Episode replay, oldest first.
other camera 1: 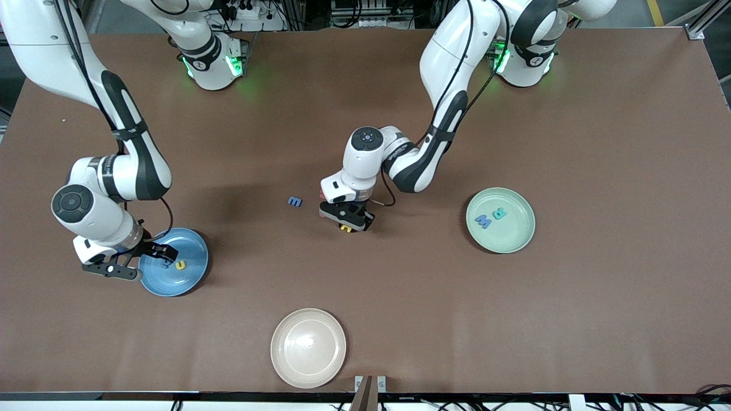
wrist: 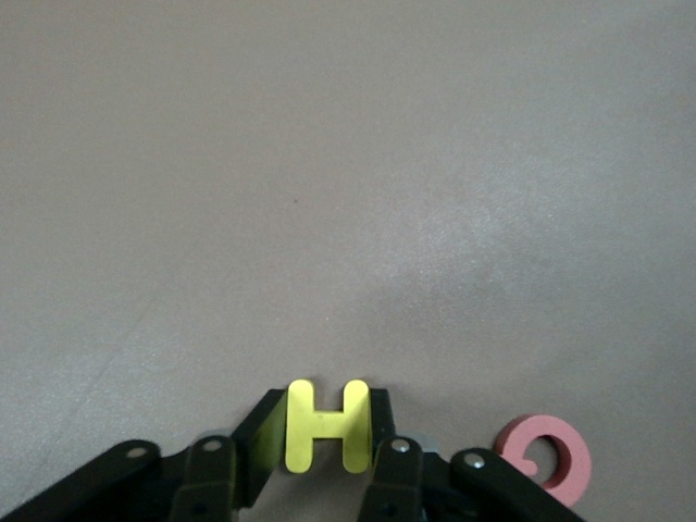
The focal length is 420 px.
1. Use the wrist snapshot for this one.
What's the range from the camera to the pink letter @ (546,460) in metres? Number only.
0.157
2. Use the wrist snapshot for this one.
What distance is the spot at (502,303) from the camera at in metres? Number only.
0.169
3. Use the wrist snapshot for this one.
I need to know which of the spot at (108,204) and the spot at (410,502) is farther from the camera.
spot at (108,204)
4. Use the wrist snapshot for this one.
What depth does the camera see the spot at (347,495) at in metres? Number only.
0.151
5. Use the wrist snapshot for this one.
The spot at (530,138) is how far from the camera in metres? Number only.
0.185
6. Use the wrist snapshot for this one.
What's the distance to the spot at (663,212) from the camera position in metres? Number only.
0.181
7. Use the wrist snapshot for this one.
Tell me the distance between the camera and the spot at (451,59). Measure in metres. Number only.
0.192
